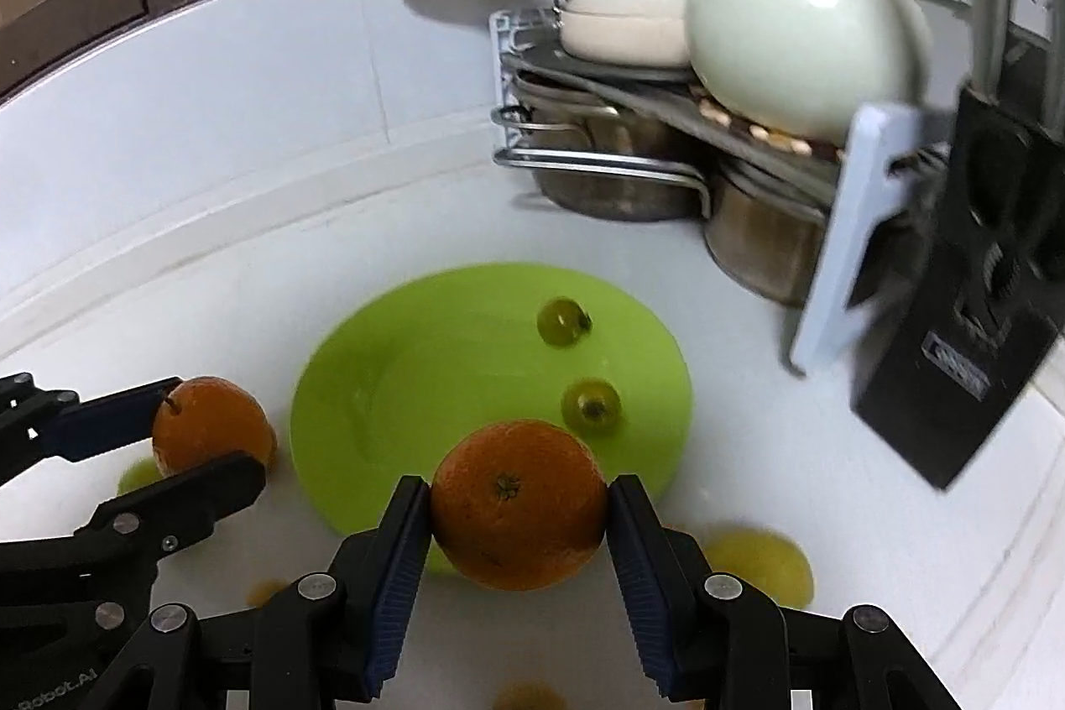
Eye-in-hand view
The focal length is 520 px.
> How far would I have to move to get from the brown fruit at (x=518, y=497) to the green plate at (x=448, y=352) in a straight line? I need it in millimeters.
224 mm
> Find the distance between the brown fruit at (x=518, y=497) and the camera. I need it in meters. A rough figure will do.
0.10 m
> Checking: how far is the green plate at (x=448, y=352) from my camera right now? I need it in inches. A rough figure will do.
13 in
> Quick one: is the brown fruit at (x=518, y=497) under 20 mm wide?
no
